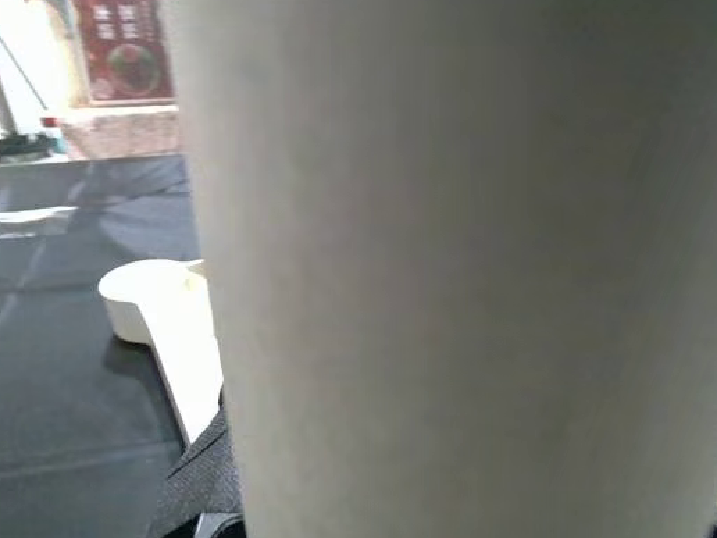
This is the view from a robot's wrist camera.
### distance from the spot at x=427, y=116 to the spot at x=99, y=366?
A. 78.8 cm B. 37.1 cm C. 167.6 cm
B.

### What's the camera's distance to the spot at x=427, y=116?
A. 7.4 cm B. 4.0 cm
B.

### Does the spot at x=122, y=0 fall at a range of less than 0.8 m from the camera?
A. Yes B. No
B.

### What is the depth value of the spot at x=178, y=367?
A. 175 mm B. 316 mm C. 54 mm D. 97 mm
B.

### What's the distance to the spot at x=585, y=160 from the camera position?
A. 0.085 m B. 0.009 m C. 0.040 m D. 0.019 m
C.

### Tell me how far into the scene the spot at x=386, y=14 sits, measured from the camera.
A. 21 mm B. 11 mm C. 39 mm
C.

